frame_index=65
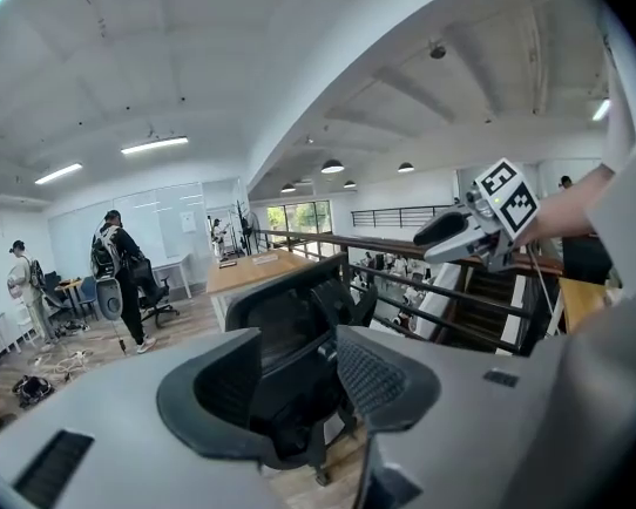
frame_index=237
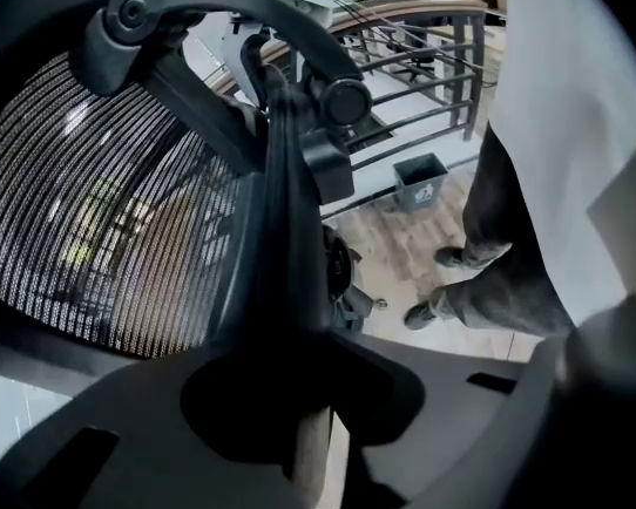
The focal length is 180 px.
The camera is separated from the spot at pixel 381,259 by 1.0 metres.
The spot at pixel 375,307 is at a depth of 0.9 metres.
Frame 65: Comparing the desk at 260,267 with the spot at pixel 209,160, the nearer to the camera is the desk at 260,267.
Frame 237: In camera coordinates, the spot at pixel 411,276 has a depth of 0.9 metres.
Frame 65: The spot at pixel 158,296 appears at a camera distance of 1.9 metres.
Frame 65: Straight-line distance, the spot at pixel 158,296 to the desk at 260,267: 1.8 metres.
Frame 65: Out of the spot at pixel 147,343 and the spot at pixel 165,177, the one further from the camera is the spot at pixel 165,177.
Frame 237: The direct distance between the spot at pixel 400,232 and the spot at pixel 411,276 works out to 0.3 metres.
